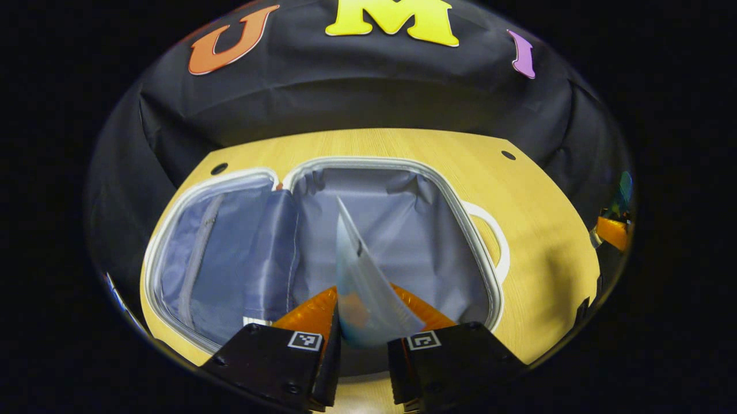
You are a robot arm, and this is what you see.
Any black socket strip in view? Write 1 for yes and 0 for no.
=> 0
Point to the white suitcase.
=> 478,253
